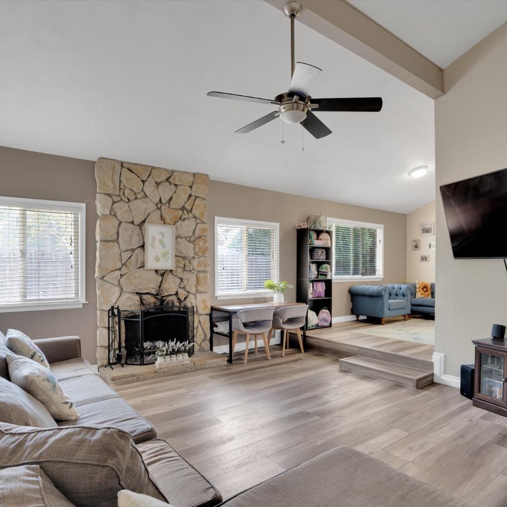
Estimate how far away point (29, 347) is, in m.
2.588
